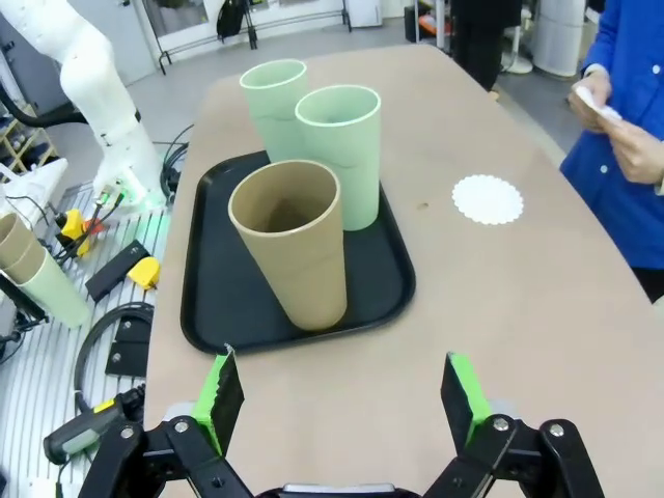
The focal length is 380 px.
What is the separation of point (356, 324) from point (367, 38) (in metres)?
3.553

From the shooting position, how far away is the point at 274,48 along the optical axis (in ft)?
10.714

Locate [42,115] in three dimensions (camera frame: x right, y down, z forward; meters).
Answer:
(-3.867, -1.943, 3.622)

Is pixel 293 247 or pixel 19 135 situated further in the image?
pixel 19 135

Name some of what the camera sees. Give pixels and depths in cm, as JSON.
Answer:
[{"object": "brown cup", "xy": [289, 243], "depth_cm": 25.7}, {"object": "coaster", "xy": [488, 199], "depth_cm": 46.6}]

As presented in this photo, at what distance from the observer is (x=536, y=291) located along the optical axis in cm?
37.5

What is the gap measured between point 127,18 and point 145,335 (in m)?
3.895

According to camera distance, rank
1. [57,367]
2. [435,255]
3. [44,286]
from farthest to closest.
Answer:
[57,367]
[44,286]
[435,255]

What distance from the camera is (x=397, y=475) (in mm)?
284

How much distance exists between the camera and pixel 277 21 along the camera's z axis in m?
3.363

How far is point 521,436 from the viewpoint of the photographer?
91 mm

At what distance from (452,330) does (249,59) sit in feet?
11.724

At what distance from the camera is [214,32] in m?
3.352

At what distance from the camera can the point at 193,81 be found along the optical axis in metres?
3.053

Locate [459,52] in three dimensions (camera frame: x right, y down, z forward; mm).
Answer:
(778, -1310, 2007)

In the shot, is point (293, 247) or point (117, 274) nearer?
point (293, 247)

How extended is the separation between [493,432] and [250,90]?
17.22 inches

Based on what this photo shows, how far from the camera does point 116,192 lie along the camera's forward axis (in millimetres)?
741
